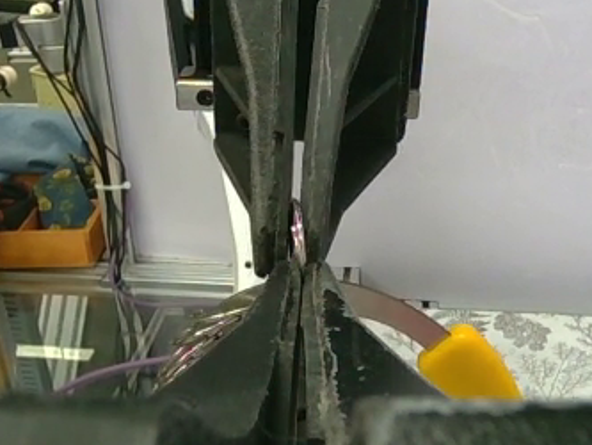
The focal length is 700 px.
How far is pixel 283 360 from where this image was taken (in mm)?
94

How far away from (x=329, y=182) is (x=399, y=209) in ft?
2.193

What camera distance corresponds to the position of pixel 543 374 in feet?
2.234

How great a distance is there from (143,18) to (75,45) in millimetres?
79

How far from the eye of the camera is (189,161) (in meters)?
0.817

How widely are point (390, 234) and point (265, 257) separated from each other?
0.688 metres

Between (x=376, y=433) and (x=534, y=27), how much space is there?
2.407 ft

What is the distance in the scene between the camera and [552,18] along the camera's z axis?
2.264 ft

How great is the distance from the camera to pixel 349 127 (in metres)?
0.210

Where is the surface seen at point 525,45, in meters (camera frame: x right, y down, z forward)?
(0.237, -0.183, 0.706)

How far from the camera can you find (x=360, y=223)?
832 millimetres

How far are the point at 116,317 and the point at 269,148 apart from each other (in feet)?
2.208

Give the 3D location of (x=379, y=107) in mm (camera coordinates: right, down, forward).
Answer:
(25, -35, 209)

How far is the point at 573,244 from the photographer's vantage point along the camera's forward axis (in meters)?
0.804

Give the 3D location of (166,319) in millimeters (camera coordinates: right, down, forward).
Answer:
(-146, 108, 791)

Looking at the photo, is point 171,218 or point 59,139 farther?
point 59,139

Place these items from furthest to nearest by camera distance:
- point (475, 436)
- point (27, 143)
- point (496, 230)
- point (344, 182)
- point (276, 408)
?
point (27, 143) → point (496, 230) → point (344, 182) → point (276, 408) → point (475, 436)

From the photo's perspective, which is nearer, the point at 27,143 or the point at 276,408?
the point at 276,408

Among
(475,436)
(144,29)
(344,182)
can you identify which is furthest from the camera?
(144,29)

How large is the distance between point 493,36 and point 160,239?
46.0 centimetres

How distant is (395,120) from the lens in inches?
8.33

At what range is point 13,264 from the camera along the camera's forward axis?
2.821 ft

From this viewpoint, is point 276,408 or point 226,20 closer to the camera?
point 276,408
